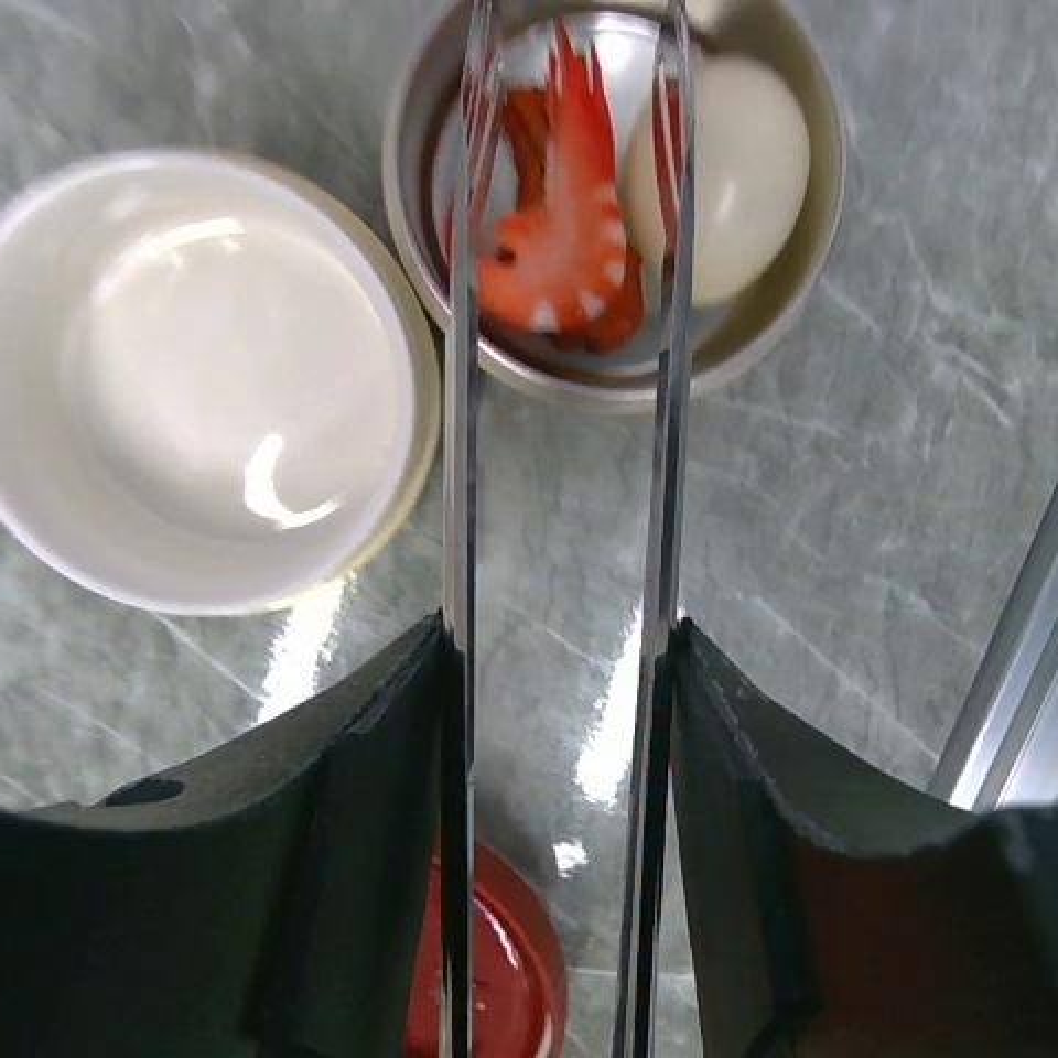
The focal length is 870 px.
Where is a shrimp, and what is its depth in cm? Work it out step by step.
Pixel: (552, 274)
Endpoints: (533, 330), (607, 101)
Size in the image = sqrt((607 - 533)^2 + (330 - 101)^2) = 241 px
True size ≈ 6.0 cm
Distance from the camera = focal length * true size / size in the image = 870 * 6.0 / 241 = 21.7 cm
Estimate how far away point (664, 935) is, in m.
0.307
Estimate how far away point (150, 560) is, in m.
0.225
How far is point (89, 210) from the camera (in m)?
0.205
